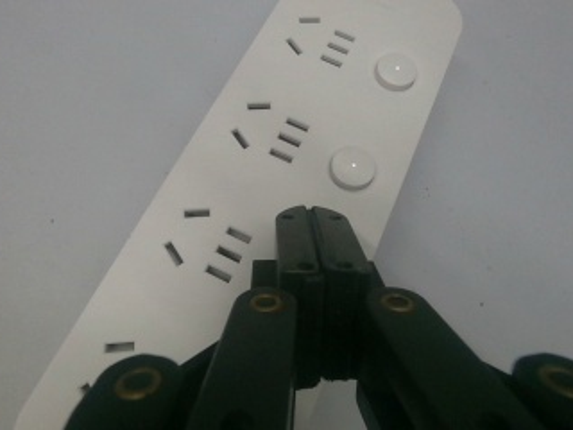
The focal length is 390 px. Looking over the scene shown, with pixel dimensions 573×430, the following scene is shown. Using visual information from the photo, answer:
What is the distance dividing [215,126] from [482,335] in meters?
0.121

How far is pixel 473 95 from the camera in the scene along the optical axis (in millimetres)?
181

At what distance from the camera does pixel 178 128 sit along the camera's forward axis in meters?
0.160

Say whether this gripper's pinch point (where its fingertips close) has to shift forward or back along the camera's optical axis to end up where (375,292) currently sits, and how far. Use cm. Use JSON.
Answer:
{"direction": "back", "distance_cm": 4.0}

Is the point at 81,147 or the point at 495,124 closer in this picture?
the point at 81,147

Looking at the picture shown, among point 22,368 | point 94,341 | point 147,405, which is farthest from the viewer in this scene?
point 22,368

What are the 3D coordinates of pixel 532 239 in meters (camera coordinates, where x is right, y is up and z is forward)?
(0.098, -0.010, 0.160)

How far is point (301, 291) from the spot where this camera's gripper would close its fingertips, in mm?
41

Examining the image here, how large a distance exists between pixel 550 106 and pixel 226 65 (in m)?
0.149

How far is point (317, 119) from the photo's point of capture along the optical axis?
13.0cm

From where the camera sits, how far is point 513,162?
171 millimetres

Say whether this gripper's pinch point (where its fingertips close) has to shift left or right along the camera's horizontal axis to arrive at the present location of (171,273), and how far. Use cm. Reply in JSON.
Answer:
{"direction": "left", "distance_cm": 3.6}

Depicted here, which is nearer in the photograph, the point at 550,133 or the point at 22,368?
the point at 22,368

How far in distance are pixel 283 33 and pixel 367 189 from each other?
0.216ft

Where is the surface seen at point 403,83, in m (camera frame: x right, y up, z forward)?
(0.040, 0.046, 0.137)

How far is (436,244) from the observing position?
155 millimetres

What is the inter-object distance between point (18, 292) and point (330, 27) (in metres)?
0.147

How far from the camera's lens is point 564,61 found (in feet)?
0.635

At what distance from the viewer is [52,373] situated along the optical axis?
0.097 metres

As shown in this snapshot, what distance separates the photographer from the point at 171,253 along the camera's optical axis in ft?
0.363

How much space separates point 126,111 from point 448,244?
142mm

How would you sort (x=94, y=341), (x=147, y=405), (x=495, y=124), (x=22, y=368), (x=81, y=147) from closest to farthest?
1. (x=147, y=405)
2. (x=94, y=341)
3. (x=22, y=368)
4. (x=81, y=147)
5. (x=495, y=124)

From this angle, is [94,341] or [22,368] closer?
[94,341]

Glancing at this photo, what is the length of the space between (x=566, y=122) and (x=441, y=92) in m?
0.058

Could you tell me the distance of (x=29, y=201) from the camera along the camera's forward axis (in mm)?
143

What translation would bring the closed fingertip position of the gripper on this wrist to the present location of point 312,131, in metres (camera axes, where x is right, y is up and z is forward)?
(0.005, 0.034, 0.016)

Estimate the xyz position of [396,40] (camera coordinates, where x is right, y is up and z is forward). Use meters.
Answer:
(0.040, 0.064, 0.144)
